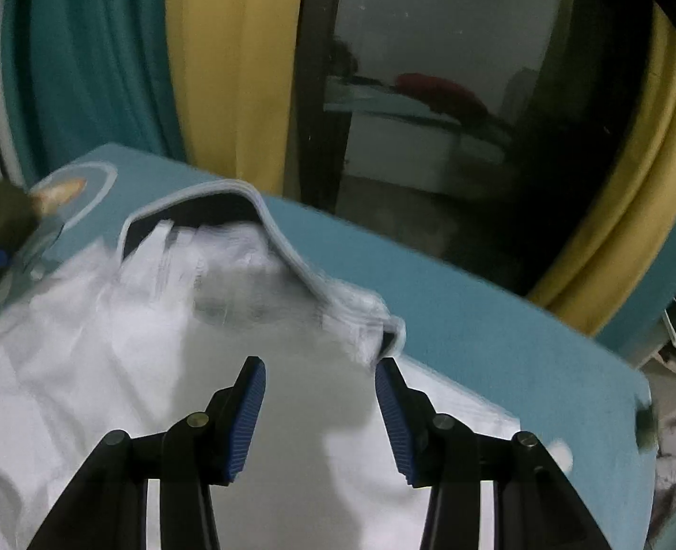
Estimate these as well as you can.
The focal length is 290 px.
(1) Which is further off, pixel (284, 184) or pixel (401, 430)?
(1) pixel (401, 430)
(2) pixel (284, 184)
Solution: (2) pixel (284, 184)
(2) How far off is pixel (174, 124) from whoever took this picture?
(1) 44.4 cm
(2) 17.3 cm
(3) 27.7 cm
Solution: (1) 44.4 cm
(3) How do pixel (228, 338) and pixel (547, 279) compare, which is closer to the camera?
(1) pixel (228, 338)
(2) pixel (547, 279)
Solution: (1) pixel (228, 338)
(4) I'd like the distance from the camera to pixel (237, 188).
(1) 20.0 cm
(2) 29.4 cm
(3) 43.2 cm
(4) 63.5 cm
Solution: (1) 20.0 cm
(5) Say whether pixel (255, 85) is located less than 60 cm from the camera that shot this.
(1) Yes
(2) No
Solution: (1) Yes
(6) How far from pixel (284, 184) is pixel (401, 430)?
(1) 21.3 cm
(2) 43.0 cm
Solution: (2) 43.0 cm
